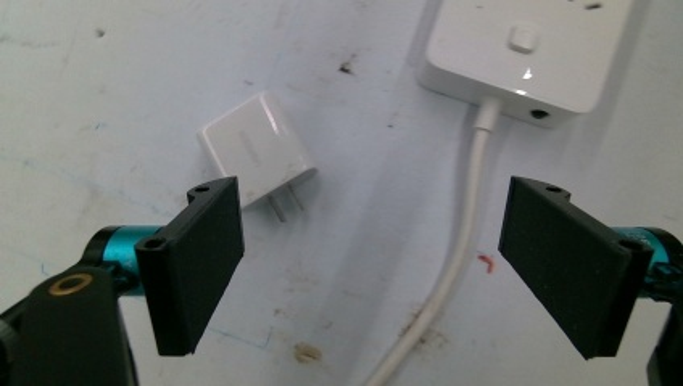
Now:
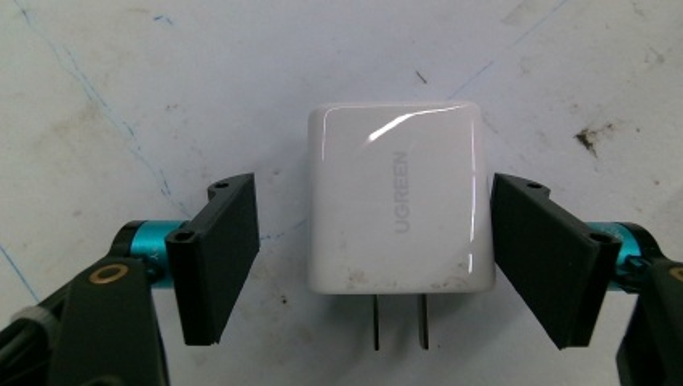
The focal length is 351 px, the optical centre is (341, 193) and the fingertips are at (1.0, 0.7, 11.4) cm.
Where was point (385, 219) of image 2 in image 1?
[249, 165]
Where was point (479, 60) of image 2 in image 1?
[272, 56]
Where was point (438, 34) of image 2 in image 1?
[245, 54]
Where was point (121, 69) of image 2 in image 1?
[96, 164]
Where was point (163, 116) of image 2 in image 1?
[132, 176]
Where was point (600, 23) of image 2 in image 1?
[324, 1]
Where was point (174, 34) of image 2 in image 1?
[111, 130]
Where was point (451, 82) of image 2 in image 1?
[265, 77]
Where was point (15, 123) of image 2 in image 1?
[60, 220]
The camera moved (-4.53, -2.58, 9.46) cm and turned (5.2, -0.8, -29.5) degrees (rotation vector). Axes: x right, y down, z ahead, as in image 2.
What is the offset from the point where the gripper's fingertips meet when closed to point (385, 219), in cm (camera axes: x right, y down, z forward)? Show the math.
Match in image 1: (249, 165)
Lens distortion: small
Without the rotation = (249, 165) rotated by (-5.2, 0.8, 29.5) degrees = (272, 156)
Parallax in x = 272 - 385 = -113 px
Pixels from centre = 272 - 341 = -69 px
Depth = (focal length * move right - pixels from centre * move ahead) / parallax = (351 * (-4.53) - (-69) * 9.46) / (-113) = (-1590.03 - (-652.74)) / (-113) = -937.29 / (-113) = 8.3 cm
Right of the camera = (x - centre x) * depth / focal length = (385 - 341) * 8.3 / 351 = 1.0 cm
Down from the camera = (y - centre y) * depth / focal length = (219 - 193) * 8.3 / 351 = 0.6 cm
Offset = (right, down, depth) - fingertips = (1.0, 0.6, 8.3) - (1.0, 0.7, 11.4) = (0.0, -0.1, -3.1) cm
Is that point where the fingertips would close? maybe
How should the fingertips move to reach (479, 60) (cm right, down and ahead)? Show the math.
Match in image 1: (272, 56)
Lens distortion: small
Without the rotation = (272, 56) rotated by (-5.2, 0.8, 29.5) degrees = (345, 76)
Parallax in x = 345 - 479 = -134 px
Pixels from centre = 345 - 341 = 4 px
Depth = (focal length * move right - pixels from centre * move ahead) / parallax = (351 * (-4.53) - 4 * 9.46) / (-134) = (-1590.03 - 37.84) / (-134) = -1627.87 / (-134) = 12.1 cm
Right of the camera = (x - centre x) * depth / focal length = (479 - 341) * 12.1 / 351 = 4.8 cm
Down from the camera = (y - centre y) * depth / focal length = (60 - 193) * 12.1 / 351 = -4.6 cm
Offset = (right, down, depth) - fingertips = (4.8, -4.6, 12.1) - (1.0, 0.7, 11.4) = (3.8, -5.3, 0.7) cm
Is that point where the fingertips would close? no
